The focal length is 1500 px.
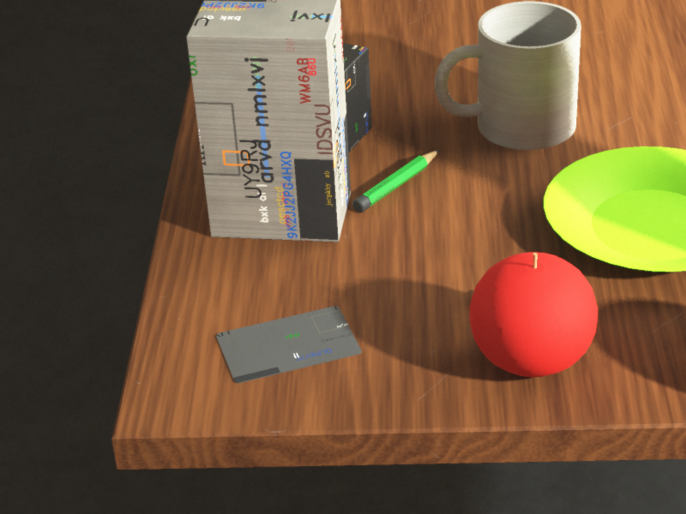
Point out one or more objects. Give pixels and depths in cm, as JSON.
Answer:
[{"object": "card", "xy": [287, 344], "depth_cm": 98.6}, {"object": "pencil", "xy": [393, 182], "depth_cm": 112.4}]

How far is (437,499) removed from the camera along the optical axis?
1876mm

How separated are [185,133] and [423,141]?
0.635 ft

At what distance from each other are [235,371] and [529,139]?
33.4 cm

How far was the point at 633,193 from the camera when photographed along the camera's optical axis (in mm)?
1105

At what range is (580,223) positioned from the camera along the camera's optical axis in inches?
42.11

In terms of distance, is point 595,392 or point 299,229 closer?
point 595,392

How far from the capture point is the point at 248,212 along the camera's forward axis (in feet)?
3.525

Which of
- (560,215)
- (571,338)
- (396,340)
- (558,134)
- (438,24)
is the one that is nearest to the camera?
(571,338)

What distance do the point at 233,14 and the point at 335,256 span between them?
0.607 ft

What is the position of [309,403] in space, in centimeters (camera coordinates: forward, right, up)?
(93.9, -2.1, -9.2)

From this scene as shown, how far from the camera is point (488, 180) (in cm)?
113.6

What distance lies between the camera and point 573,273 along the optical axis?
92.3 cm

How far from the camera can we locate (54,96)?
276.0 centimetres

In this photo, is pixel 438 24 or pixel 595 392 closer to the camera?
pixel 595 392

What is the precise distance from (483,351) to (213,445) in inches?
6.98

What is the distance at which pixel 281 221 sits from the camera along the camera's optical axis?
42.31 inches

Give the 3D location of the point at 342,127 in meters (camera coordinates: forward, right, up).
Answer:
(1.073, 0.000, 0.093)
